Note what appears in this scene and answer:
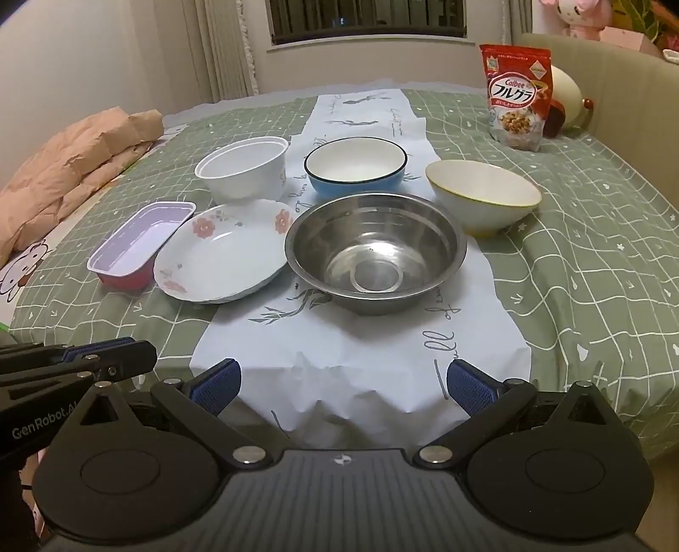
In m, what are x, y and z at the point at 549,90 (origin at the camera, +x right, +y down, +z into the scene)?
(0.431, -0.409, 0.458)

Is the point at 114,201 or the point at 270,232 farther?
the point at 114,201

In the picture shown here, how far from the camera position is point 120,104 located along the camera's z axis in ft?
3.835

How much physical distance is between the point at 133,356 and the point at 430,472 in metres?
0.150

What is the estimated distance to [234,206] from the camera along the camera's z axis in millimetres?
387

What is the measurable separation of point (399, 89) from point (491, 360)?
42.29 inches

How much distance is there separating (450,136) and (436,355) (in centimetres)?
56.1

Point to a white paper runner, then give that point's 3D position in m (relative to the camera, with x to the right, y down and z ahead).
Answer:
(361,382), at (0.014, 0.074, 0.234)

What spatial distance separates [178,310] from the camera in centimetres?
30.7

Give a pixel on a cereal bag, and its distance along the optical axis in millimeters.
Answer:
[515,98], 539 millimeters

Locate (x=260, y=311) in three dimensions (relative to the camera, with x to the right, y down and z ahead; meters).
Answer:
(-0.077, 0.024, 0.287)

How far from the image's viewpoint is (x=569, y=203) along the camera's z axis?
40.0cm

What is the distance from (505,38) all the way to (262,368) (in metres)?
2.366

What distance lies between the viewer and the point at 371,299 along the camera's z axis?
0.235 metres

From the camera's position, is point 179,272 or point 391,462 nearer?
point 391,462

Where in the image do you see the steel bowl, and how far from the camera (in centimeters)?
(376, 251), 32.0 centimeters

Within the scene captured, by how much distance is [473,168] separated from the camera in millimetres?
398

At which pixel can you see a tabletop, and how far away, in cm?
(594, 272), 28.8 cm

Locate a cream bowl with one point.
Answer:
(482, 195)

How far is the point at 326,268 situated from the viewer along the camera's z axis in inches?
11.77

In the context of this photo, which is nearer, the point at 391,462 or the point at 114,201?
the point at 391,462

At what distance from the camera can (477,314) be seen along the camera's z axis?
0.886 feet
